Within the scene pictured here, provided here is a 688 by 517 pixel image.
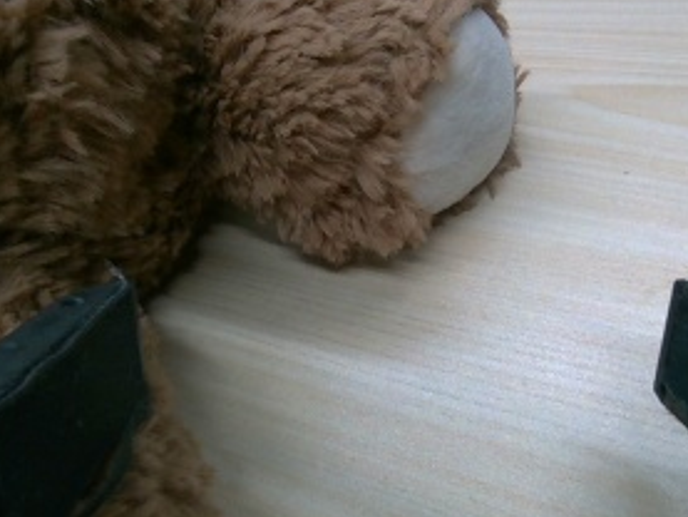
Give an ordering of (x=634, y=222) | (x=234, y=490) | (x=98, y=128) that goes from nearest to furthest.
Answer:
1. (x=98, y=128)
2. (x=234, y=490)
3. (x=634, y=222)

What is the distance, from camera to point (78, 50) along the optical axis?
86mm

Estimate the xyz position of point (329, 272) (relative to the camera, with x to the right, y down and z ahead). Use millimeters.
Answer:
(-4, 4, 147)

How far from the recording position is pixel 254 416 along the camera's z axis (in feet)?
0.411

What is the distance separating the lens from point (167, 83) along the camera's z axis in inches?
4.30

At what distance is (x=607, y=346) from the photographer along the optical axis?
0.391 ft

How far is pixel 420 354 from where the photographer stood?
0.416 ft

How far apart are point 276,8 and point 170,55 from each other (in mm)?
29

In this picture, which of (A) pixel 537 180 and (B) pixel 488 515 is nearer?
(B) pixel 488 515

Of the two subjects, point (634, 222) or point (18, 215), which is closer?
point (18, 215)

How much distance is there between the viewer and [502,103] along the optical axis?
13.2cm

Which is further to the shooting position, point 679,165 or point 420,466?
point 679,165

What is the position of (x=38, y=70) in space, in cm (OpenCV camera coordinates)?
(-4.6, -2.8, 8.2)

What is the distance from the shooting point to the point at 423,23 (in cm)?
11.3

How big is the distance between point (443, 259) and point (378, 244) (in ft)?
0.072

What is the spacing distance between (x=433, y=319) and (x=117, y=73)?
86 mm

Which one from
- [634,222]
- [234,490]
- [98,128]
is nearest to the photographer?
[98,128]

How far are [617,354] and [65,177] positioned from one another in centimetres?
11.7

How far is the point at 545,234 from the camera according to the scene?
0.462 feet

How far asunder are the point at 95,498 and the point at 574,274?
0.366 ft

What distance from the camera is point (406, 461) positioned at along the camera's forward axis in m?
0.112

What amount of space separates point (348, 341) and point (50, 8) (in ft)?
0.294

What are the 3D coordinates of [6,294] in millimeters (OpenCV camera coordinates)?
(-60, 6, 96)
